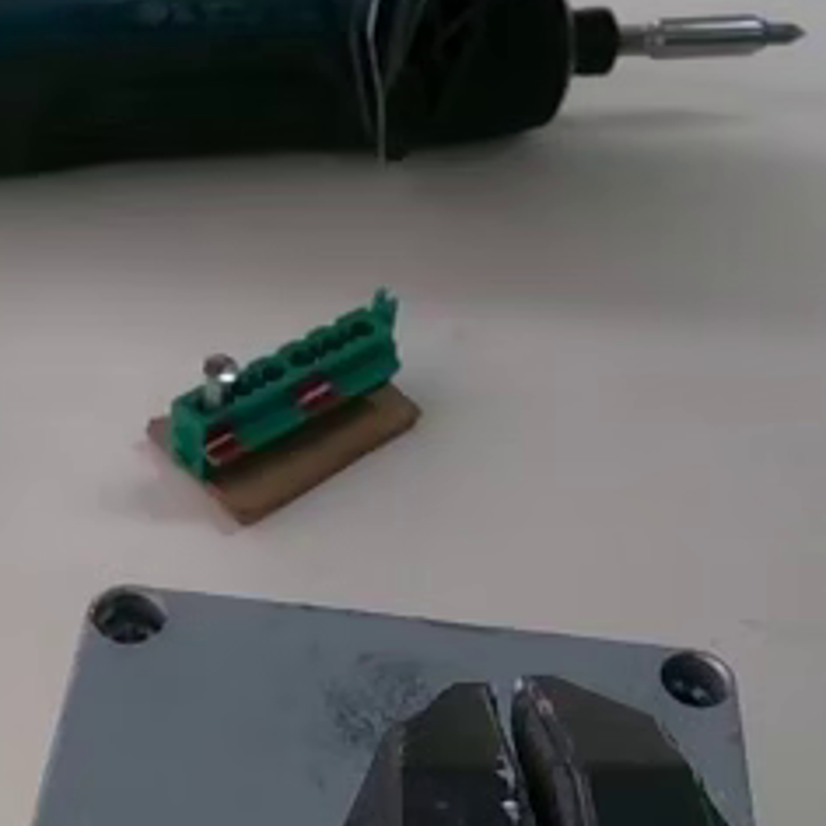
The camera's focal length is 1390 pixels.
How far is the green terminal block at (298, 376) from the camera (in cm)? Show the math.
Actual size ≈ 4.4 cm
Edges: (173, 438), (393, 329)
Apparent size = √((393 − 173)² + (438 − 329)²) = 246 px
Depth = focal length × actual size ÷ apparent size = 1390 × 4.4 ÷ 246 = 24.9 cm
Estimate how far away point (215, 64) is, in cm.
29.5
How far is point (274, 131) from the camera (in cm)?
30.5
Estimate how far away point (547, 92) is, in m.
0.31
